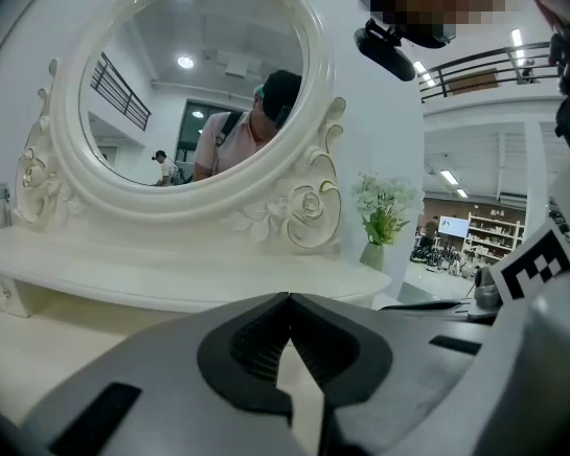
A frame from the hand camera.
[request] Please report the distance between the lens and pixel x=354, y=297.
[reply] around 17.4 centimetres
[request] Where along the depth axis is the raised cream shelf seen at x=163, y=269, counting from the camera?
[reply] around 16.8 centimetres
